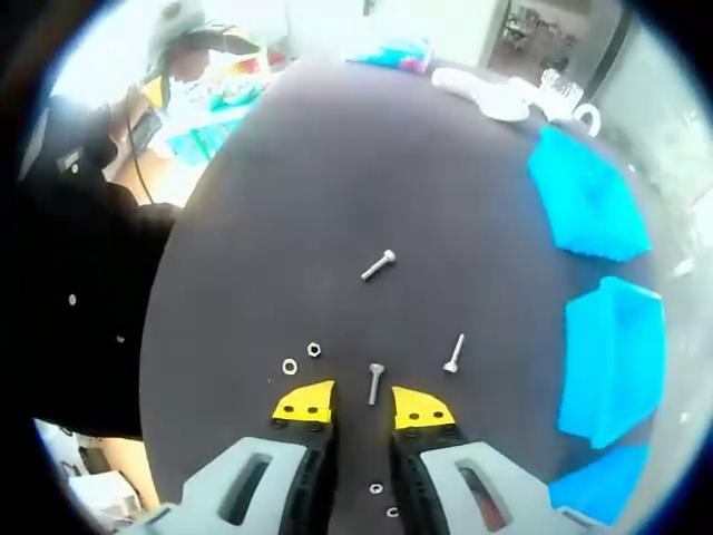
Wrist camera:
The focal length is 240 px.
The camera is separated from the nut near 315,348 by 0.13 m.
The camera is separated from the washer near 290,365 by 0.13 m.
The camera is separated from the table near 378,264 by 0.15 m.
